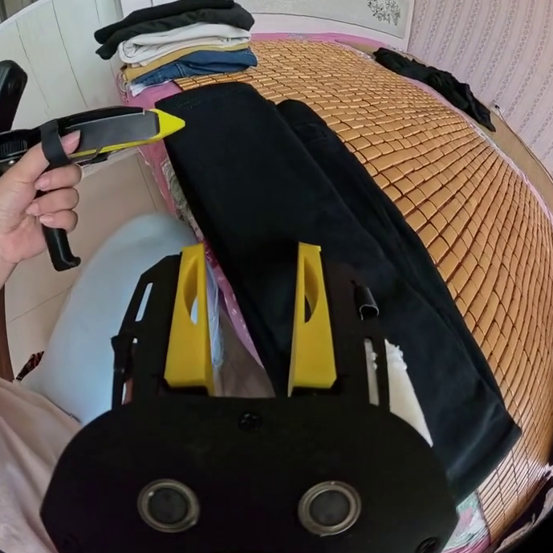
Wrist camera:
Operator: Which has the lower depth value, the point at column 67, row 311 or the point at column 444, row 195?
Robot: The point at column 67, row 311
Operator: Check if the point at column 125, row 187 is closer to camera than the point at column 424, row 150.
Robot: No
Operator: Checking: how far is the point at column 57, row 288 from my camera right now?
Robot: About 62.1 centimeters
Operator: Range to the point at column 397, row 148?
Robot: About 32.7 centimeters
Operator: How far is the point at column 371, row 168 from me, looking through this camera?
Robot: About 29.3 centimeters
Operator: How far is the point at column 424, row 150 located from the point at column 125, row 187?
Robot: About 118.6 centimeters
